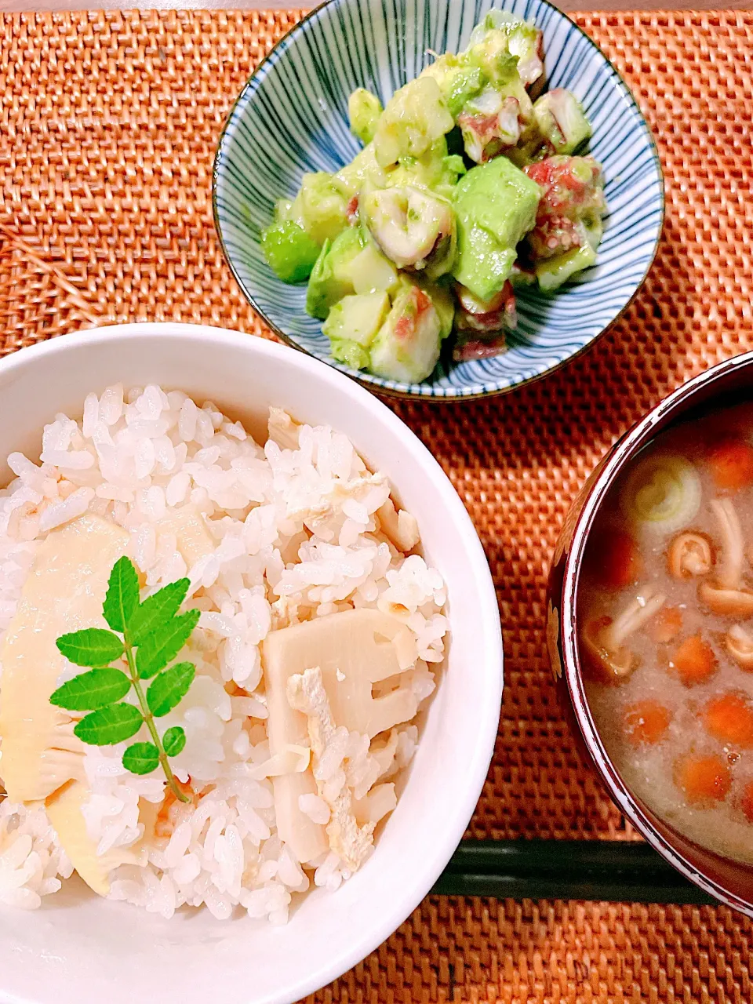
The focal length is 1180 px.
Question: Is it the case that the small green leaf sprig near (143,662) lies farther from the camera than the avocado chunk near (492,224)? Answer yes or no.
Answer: no

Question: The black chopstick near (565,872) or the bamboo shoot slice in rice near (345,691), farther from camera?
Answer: the black chopstick

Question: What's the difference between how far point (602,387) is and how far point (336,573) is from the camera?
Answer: 5.0 centimeters

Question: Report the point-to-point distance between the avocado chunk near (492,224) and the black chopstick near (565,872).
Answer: 12.8 centimeters

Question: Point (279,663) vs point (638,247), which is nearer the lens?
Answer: point (279,663)

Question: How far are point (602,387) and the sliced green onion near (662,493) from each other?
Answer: 4.3 centimeters

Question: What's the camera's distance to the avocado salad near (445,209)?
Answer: 23.9 centimeters

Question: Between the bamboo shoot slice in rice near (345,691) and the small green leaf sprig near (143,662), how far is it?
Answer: 3.4 centimeters

